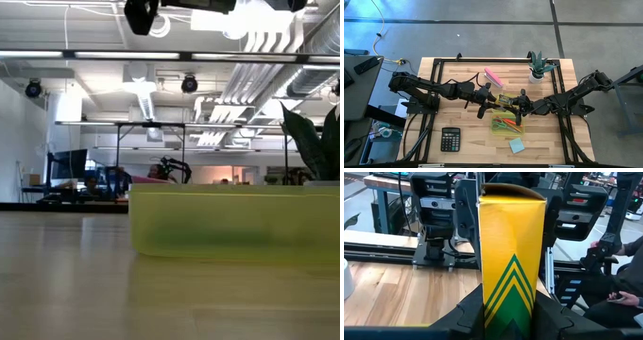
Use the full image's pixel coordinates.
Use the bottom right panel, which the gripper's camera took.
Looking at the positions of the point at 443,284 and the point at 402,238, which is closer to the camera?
the point at 443,284

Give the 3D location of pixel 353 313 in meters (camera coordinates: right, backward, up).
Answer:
(-0.300, -0.369, -0.123)

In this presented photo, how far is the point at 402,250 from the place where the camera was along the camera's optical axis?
573 millimetres

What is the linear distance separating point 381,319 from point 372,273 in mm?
170

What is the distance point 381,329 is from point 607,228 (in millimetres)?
772

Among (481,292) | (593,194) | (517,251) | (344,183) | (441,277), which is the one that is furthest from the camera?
(344,183)

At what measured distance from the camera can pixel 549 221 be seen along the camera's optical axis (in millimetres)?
162

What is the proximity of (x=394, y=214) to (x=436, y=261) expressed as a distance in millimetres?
1371

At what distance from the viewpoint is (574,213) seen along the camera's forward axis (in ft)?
0.62

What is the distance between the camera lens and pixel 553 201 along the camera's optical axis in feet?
0.54

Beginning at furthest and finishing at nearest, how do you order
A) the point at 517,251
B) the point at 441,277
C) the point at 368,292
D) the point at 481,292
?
the point at 441,277 > the point at 368,292 > the point at 481,292 > the point at 517,251

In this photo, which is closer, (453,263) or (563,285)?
(453,263)

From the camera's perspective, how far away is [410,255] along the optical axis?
1.889 ft

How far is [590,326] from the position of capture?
0.06 m

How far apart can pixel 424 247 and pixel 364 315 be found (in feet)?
0.91

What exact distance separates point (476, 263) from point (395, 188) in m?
1.16

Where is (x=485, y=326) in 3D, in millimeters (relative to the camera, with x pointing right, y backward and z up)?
(-4, -79, -32)

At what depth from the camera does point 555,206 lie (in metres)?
0.17

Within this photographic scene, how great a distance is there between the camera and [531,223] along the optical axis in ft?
0.22

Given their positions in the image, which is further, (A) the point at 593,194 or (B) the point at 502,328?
(A) the point at 593,194

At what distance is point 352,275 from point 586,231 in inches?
21.60

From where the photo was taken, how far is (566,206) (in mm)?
191

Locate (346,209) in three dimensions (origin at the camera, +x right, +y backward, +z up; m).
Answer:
(-2.053, -2.460, 0.657)
